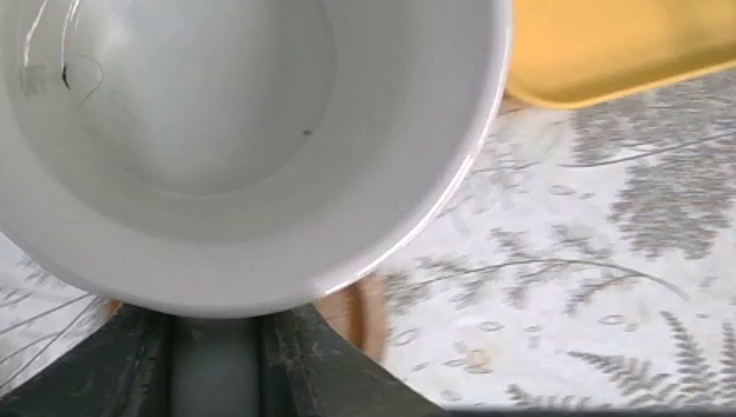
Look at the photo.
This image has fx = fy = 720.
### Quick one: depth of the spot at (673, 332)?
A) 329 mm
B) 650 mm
A

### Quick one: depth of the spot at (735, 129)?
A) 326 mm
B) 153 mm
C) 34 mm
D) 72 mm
A

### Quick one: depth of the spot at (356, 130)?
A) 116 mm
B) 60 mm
A

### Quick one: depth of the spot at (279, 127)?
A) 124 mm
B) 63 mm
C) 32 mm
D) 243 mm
A

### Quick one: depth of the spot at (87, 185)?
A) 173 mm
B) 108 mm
B

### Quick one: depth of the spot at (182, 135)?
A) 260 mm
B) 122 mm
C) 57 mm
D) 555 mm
B

